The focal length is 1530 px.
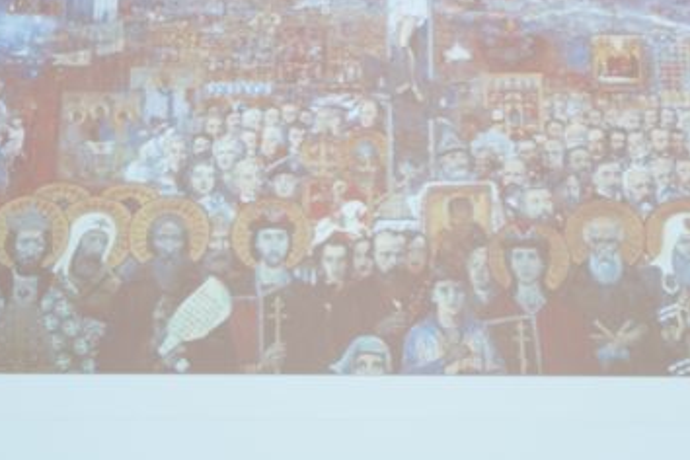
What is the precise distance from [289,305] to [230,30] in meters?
0.70

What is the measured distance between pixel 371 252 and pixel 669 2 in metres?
0.96

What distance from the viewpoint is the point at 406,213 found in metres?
3.51

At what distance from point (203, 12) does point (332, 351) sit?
90 centimetres

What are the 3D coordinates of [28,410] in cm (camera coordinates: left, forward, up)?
(70, 338, -40)

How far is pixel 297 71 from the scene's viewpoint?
3638mm

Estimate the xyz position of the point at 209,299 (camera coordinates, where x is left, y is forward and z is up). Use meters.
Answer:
(0.30, 3.46, -0.16)

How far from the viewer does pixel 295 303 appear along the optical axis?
136 inches

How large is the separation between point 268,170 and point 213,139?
15 cm

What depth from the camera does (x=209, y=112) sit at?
11.8ft

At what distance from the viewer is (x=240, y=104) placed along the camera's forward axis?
3.62m

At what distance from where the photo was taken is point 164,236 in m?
3.50

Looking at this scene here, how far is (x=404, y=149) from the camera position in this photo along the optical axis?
11.7 feet

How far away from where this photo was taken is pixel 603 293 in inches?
136

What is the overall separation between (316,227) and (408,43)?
0.51 m

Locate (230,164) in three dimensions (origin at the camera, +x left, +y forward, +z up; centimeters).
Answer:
(26, 357, 15)

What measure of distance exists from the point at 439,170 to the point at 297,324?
0.49 m

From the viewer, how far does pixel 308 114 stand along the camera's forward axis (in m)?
3.60
